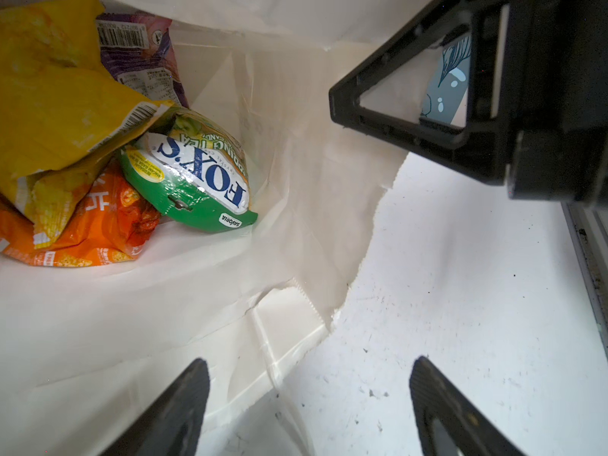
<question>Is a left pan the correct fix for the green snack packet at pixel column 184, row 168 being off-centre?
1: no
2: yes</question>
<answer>2: yes</answer>
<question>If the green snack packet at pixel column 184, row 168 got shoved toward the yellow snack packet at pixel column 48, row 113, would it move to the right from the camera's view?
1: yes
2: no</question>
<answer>2: no</answer>
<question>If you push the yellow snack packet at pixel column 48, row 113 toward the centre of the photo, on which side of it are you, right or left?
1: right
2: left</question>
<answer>2: left</answer>
